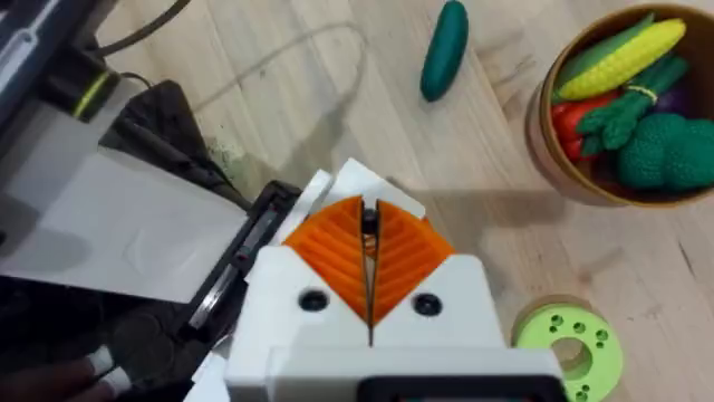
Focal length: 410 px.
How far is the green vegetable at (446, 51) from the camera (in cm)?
36.4
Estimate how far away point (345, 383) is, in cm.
9.0
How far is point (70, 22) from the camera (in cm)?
11.6
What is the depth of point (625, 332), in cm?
37.2
